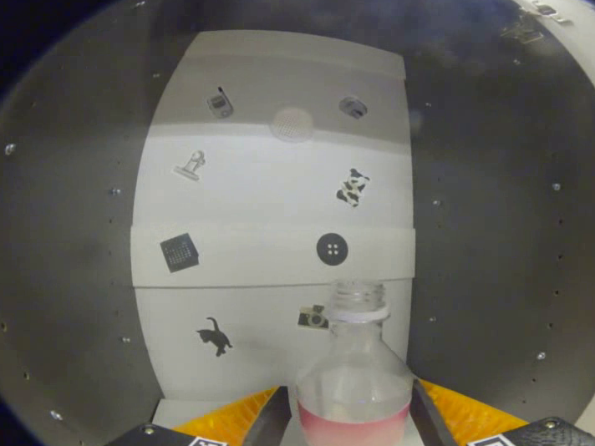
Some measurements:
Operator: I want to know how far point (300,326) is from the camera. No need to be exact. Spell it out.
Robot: Thirty centimetres
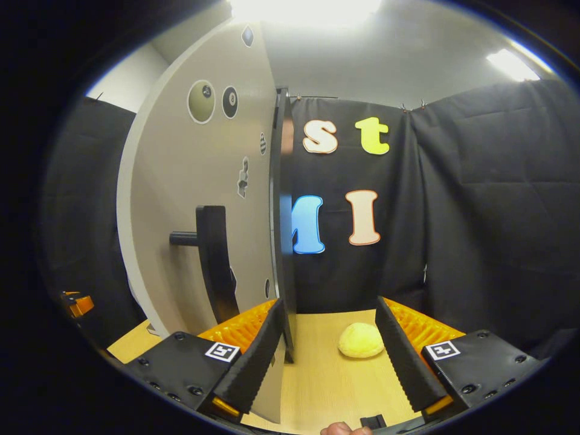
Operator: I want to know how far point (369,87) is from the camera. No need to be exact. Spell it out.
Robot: One hundred six centimetres
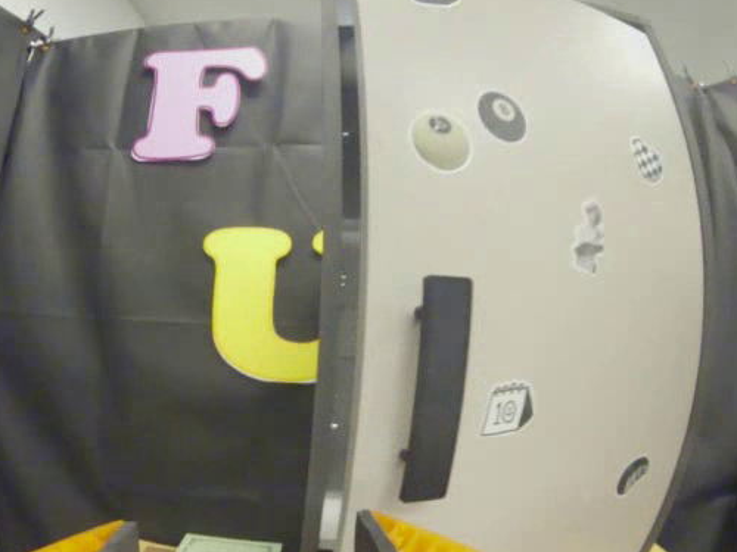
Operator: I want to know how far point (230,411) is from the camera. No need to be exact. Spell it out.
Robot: Seventy-nine centimetres
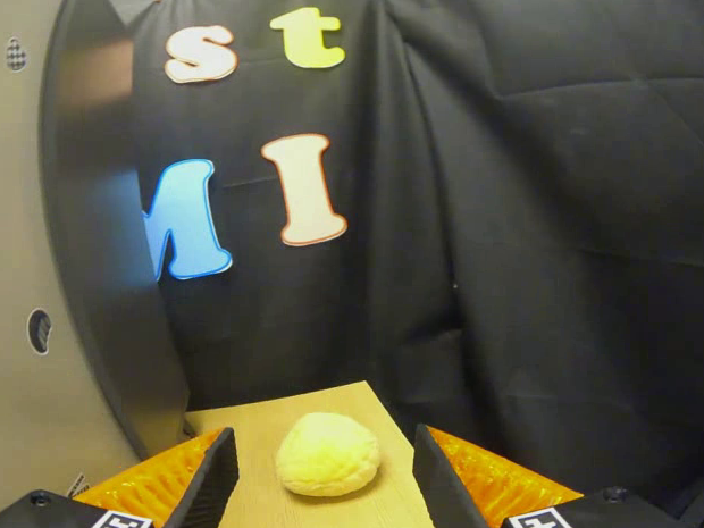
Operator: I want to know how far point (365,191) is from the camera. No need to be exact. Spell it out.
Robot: Ninety-four centimetres
